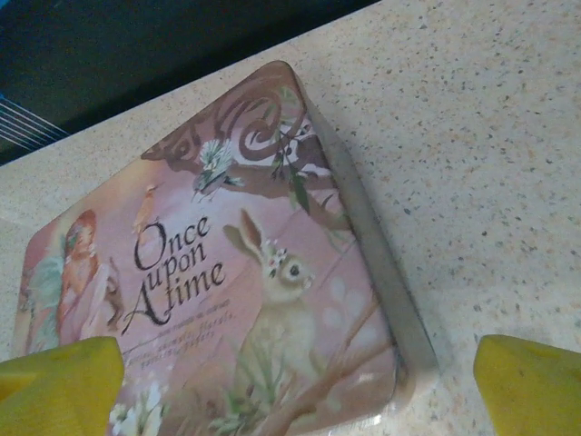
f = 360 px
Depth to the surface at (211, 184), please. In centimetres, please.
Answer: Somewhere near 18.6 centimetres.
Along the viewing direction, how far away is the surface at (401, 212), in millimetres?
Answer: Maybe 219 millimetres.
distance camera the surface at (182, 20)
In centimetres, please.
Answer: It's 33.3 centimetres away.
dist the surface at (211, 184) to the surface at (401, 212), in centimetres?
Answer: Best guess: 11.6 centimetres.
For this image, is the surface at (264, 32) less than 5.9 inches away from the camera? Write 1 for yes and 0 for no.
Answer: 0
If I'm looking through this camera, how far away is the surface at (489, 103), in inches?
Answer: The surface at (489, 103) sits about 8.4 inches away.
